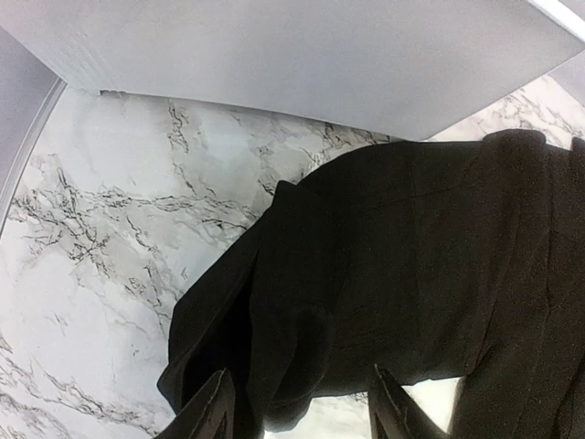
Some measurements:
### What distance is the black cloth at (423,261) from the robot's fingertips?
5.8 in.

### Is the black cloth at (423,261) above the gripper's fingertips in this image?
Yes.

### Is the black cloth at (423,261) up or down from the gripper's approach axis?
Down.

